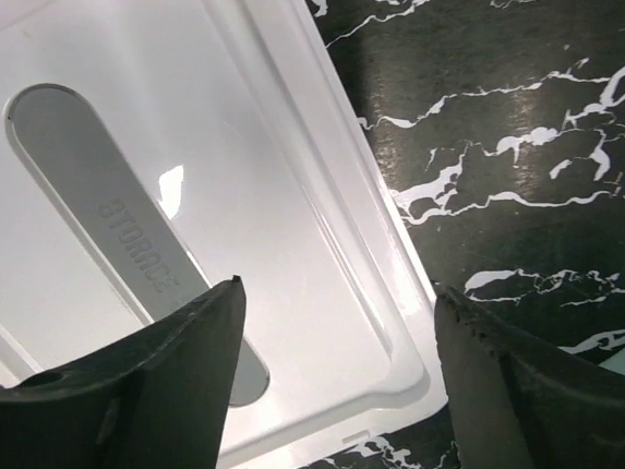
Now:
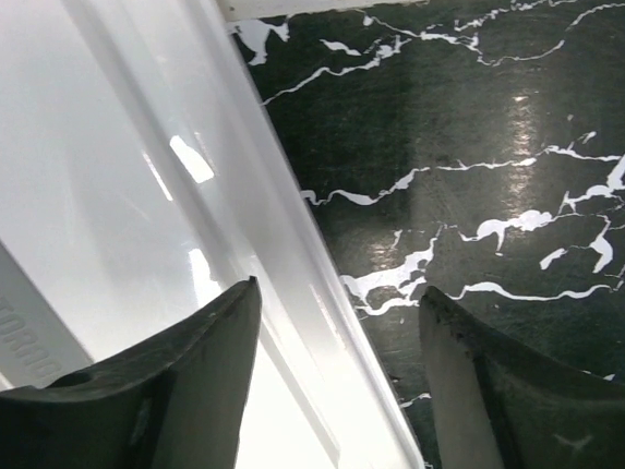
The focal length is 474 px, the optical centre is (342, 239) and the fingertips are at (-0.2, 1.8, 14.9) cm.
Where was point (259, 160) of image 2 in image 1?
[325, 91]
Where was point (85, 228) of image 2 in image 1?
[195, 149]
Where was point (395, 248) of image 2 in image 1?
[431, 164]
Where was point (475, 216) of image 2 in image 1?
[494, 134]
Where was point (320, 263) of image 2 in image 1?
[376, 179]
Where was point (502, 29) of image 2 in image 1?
out of view
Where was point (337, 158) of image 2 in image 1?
[383, 90]
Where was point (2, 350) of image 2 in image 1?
[124, 256]
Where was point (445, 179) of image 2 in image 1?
[469, 103]
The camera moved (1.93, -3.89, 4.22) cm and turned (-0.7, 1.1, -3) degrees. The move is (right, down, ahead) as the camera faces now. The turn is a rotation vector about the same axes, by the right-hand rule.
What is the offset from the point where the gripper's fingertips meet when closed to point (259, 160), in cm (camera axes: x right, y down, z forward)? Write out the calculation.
Match in image 1: (325, 91)
Lens distortion: small
Without the rotation = (325, 91) rotated by (0.7, -1.1, 3) degrees = (324, 84)
Shift in y = 84 - 160 = -76 px
Pixels from centre = 84 - 239 = -155 px
Depth = (focal length * move down - pixels from centre * move ahead) / shift = (474 * (-3.89) - (-155) * 4.22) / (-76) = (-1843.86 - (-654.1)) / (-76) = -1189.76 / (-76) = 15.7 cm
Right of the camera = (x - centre x) * depth / focal length = (259 - 342) * 15.7 / 474 = -2.7 cm
Down from the camera = (y - centre y) * depth / focal length = (160 - 239) * 15.7 / 474 = -2.6 cm
From the fingertips = (right, down, depth) - fingertips = (-2.7, -2.6, 15.7) - (-0.2, 1.8, 14.9) = (-2.5, -4.4, 0.8) cm
If I closed now, would that point be between the fingertips? no
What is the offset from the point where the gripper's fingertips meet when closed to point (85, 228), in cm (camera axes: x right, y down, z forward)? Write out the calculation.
Match in image 1: (195, 149)
Lens distortion: small
Without the rotation = (195, 149) rotated by (0.7, -1.1, 3) degrees = (190, 135)
Shift in x = 190 - 85 = 105 px
Pixels from centre = 190 - 342 = -152 px
Depth = (focal length * move right - pixels from centre * move ahead) / shift = (474 * 1.93 - (-152) * 4.22) / 105 = (914.82 - (-641.44)) / 105 = 1556.26 / 105 = 14.8 cm
Right of the camera = (x - centre x) * depth / focal length = (85 - 342) * 14.8 / 474 = -8.0 cm
Down from the camera = (y - centre y) * depth / focal length = (228 - 239) * 14.8 / 474 = -0.3 cm
From the fingertips = (right, down, depth) - fingertips = (-8.0, -0.3, 14.8) - (-0.2, 1.8, 14.9) = (-7.8, -2.1, -0.1) cm
If I closed now, would that point be between the fingertips? no
